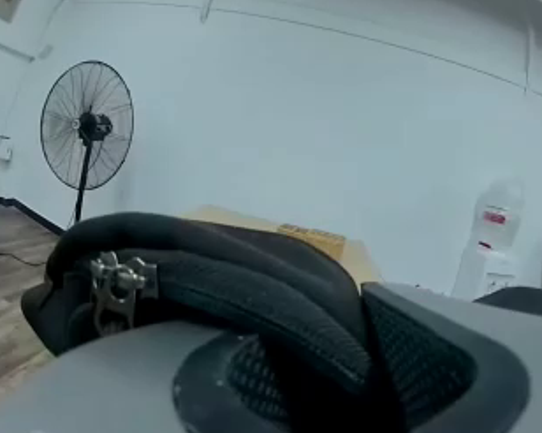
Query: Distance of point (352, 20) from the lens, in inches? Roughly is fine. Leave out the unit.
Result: 60
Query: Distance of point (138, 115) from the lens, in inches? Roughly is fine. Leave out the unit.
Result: 80
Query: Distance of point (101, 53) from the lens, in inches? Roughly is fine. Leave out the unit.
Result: 80
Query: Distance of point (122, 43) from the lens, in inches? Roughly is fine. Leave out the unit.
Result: 78
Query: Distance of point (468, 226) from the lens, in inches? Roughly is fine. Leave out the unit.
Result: 63
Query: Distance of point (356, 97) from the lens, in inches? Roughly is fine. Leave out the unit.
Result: 64
